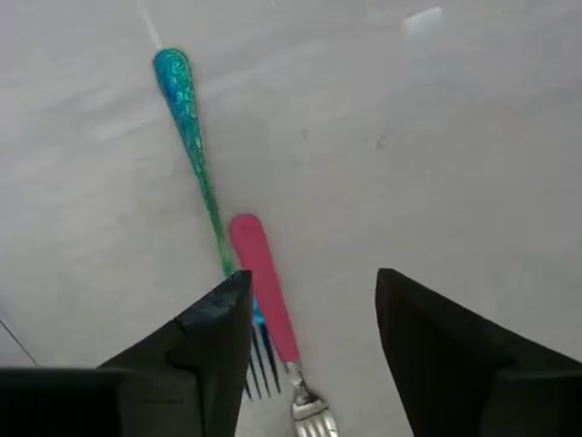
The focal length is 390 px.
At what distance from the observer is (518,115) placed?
0.829 feet

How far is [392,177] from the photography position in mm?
244

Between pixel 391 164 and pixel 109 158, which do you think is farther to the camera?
pixel 391 164

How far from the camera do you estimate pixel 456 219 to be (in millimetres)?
259

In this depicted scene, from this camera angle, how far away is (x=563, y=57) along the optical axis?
25.1 centimetres

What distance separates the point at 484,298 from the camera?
0.905 feet

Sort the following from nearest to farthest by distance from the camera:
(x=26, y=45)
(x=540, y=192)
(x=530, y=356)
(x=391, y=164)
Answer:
(x=530, y=356)
(x=26, y=45)
(x=391, y=164)
(x=540, y=192)

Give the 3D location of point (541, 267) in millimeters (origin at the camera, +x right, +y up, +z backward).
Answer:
(175, -34, -281)

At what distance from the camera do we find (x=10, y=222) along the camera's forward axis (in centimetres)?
20.4

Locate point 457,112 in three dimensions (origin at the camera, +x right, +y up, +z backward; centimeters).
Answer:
(10.1, 6.5, -24.4)

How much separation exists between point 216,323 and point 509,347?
5.0cm

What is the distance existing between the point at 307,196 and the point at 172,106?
0.09m

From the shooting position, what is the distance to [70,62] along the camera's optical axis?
19.5 cm

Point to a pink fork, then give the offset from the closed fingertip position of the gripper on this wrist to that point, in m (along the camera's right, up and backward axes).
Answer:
[264,281], offset (-0.021, -0.017, -0.123)

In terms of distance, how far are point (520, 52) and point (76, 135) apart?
263mm

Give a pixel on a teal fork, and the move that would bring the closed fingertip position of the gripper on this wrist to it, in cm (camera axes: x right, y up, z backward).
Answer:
(184, 109), offset (-6.2, 7.8, -9.7)

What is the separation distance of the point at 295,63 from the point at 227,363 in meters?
0.18

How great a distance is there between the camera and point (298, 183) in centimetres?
23.3

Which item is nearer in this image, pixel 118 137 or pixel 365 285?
pixel 118 137
